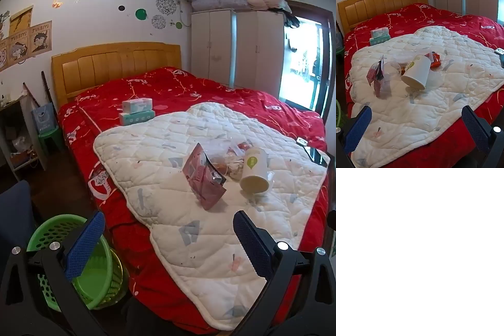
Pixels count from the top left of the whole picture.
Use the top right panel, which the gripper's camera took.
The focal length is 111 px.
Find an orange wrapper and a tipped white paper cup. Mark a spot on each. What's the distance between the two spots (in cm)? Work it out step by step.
Orange wrapper: pixel (435, 60), depth ≈ 41.1 cm
Tipped white paper cup: pixel (416, 72), depth ≈ 28.9 cm
Offset in the image plane ≈ 8.8 cm
Depth offset = 41.1 - 28.9 = 12.2 cm
Total distance = √(offset in the image plane² + depth offset²) = √(8.8² + 12.2²) = 15.0 cm
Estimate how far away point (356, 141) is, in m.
0.07
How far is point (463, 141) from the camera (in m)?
0.18
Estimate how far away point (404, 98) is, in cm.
30.2
